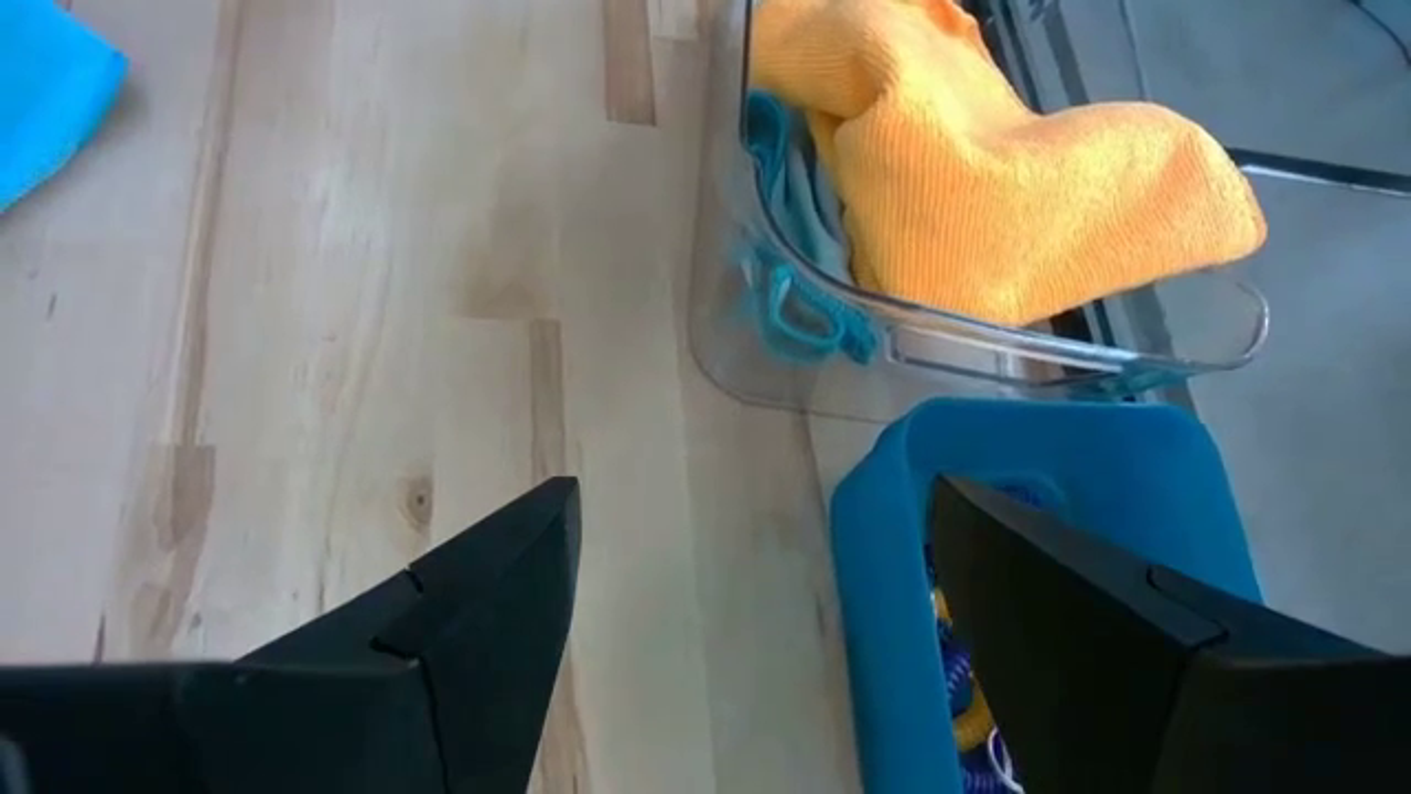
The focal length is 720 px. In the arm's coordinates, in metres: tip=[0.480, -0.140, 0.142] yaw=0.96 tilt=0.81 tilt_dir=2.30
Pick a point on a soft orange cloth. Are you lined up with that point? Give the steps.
Soft orange cloth: pixel (1026, 212)
Going straight down, the gripper lands at: (631, 621)
Error right in the picture ≈ 0.096 m
Error up in the picture ≈ 0.107 m
Picture right, in the arm's axes = (cos(yaw), sin(yaw)) = (cos(0.96), sin(0.96)) = (0.574, 0.819)
Picture up, in the arm's axes = (-sin(yaw), cos(yaw)) = (-0.819, 0.574)
Move = error right × picture right + error up × picture up = 0.096 × (0.574, 0.819) + 0.107 × (-0.819, 0.574) = (-0.033, 0.140) m
Target = tip + move = (0.480, -0.140) + (-0.033, 0.140) = (0.447, 0.000) m
Length of the move = √((-0.033)² + 0.140²) = 0.144 m
Lined up (within 0.02 m)? 0.144 ≥ 0.02, so no
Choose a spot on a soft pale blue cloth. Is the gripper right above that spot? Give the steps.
Soft pale blue cloth: pixel (60, 67)
Going straight down, the gripper lands at: (631, 621)
Error right in the picture ≈ -0.204 m
Error up in the picture ≈ 0.165 m
Picture right, in the arm's axes = (cos(yaw), sin(yaw)) = (cos(0.96), sin(0.96)) = (0.574, 0.819)
Picture up, in the arm's axes = (-sin(yaw), cos(yaw)) = (-0.819, 0.574)
Move = error right × picture right + error up × picture up = -0.204 × (0.574, 0.819) + 0.165 × (-0.819, 0.574) = (-0.252, -0.072) m
Target = tip + move = (0.480, -0.140) + (-0.252, -0.072) = (0.228, -0.212) m
Length of the move = √((-0.252)² + (-0.072)²) = 0.262 m
Lined up (within 0.02 m)? 0.262 ≥ 0.02, so no
